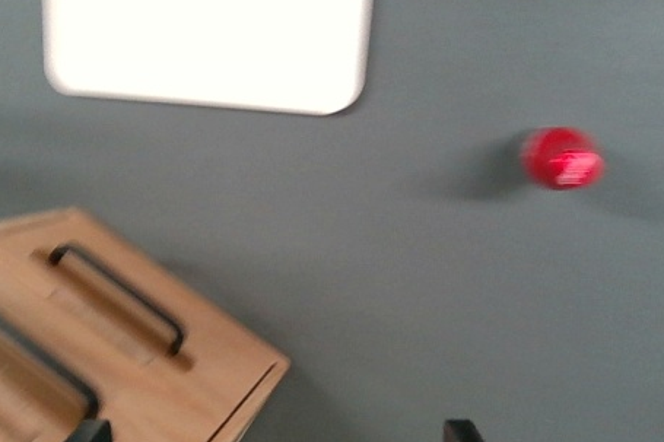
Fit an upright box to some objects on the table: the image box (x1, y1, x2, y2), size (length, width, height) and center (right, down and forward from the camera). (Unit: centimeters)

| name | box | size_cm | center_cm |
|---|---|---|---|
| red ball | [521, 127, 604, 190] | [4.9, 4.1, 17.1] | [18.7, -6.0, 49.6] |

